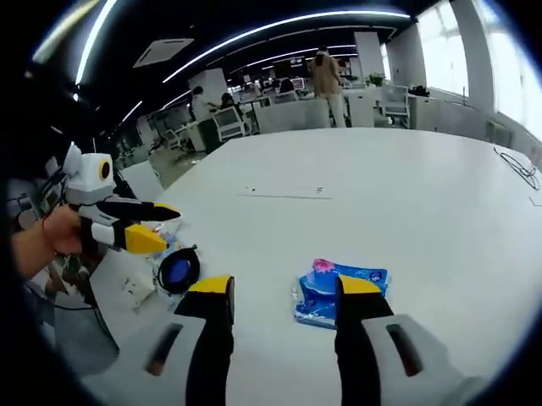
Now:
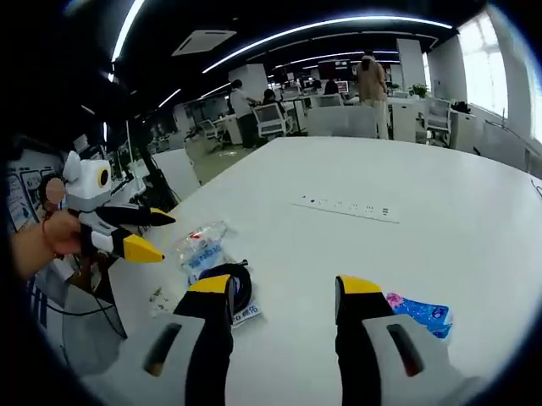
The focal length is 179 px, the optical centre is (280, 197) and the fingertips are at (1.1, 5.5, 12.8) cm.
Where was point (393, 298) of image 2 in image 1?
[322, 263]
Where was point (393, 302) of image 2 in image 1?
[323, 267]
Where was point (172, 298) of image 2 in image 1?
[139, 284]
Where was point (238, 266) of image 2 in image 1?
[188, 249]
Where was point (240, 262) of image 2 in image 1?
[190, 247]
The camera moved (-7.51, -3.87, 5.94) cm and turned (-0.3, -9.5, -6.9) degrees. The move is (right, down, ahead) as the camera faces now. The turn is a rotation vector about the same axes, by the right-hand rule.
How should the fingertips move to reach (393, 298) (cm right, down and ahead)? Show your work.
In image 1: (322, 263)
Lens distortion: too large to triangulate
Estimated depth: about 20.4 cm
Right of the camera: about 17.6 cm
Down from the camera: about 15.8 cm
From the fingertips = (right, down, depth) - fingertips = (17.6, 15.8, 20.4) - (1.1, 5.5, 12.8) = (16.5, 10.3, 7.6) cm
Is that point where the fingertips would close? no
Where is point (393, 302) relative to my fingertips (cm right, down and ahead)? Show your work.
In image 1: (323, 267)
Lens distortion: too large to triangulate
Estimated depth: about 20.0 cm
Right of the camera: about 17.5 cm
Down from the camera: about 16.4 cm
From the fingertips = (right, down, depth) - fingertips = (17.5, 16.4, 20.0) - (1.1, 5.5, 12.8) = (16.4, 10.9, 7.2) cm
Is that point where the fingertips would close? no
